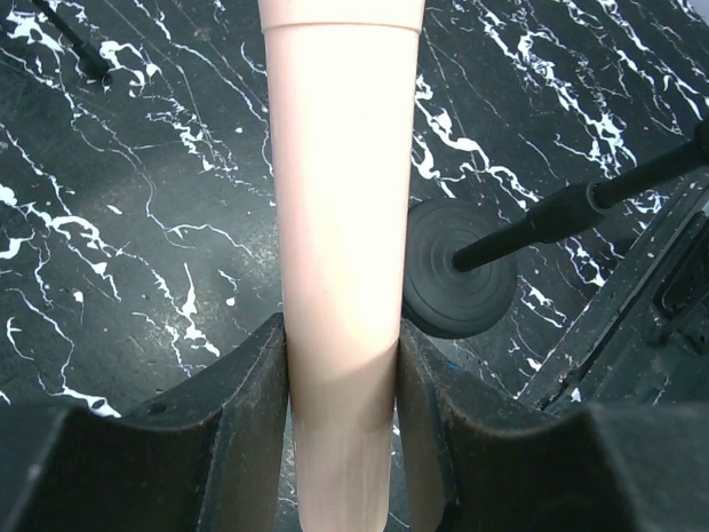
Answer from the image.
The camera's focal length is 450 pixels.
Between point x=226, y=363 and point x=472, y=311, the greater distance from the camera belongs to point x=472, y=311.
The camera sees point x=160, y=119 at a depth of 0.31 m.
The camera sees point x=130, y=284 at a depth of 0.28 m.
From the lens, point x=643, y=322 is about 0.40 m away.
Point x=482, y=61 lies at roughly 0.41 m from the camera.
